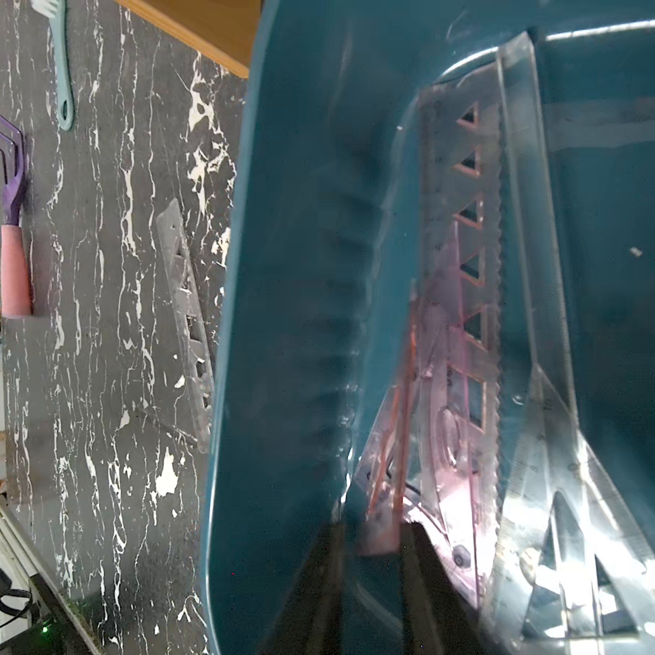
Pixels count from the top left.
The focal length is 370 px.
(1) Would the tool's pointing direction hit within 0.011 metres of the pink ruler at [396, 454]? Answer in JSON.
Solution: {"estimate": false}
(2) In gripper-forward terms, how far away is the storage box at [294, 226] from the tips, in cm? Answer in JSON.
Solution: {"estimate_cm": 6.3}
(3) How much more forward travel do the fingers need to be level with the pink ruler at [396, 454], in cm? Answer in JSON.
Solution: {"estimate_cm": 5.4}
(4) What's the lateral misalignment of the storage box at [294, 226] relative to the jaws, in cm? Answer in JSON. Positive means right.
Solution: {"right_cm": -2.8}
